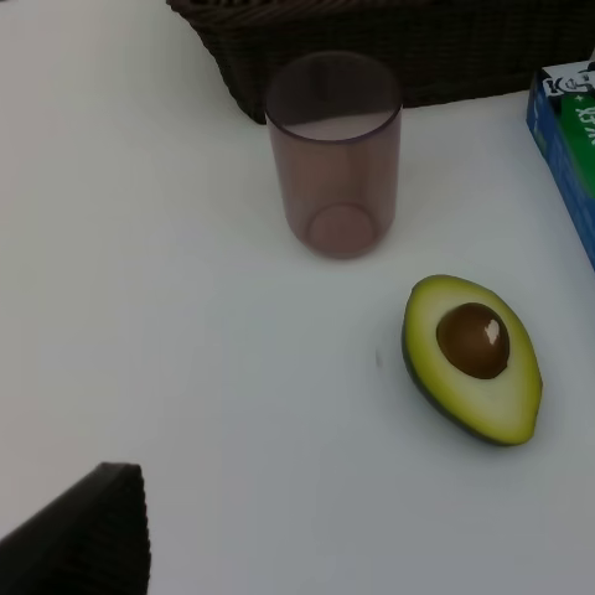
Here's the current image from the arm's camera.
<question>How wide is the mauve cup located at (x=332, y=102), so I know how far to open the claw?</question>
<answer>The estimated width of the mauve cup located at (x=332, y=102) is 2.4 in.</answer>
